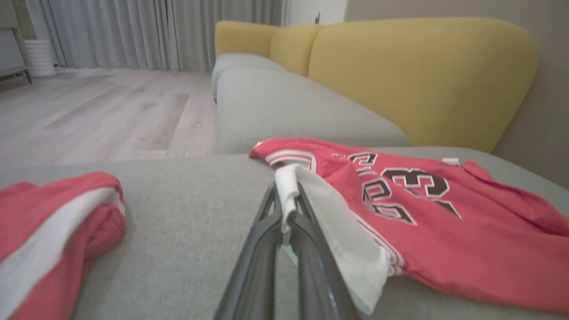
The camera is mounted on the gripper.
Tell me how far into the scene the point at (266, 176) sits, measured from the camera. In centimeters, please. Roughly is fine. Relative to the camera, the point at (266, 176) sits at a depth of 30 centimeters.
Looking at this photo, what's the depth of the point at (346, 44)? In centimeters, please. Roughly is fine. The distance from the camera to the point at (346, 44) is 107 centimeters.
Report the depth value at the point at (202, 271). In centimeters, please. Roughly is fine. The z-distance from the camera to the point at (202, 271) is 17 centimeters.
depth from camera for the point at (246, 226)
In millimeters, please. Seen from the camera, the point at (246, 226) lies at a depth of 210 millimeters.
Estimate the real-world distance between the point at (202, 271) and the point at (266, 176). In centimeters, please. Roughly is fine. The segment joining the point at (202, 271) and the point at (266, 176) has a length of 15 centimeters.
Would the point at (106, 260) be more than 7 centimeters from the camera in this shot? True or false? True.
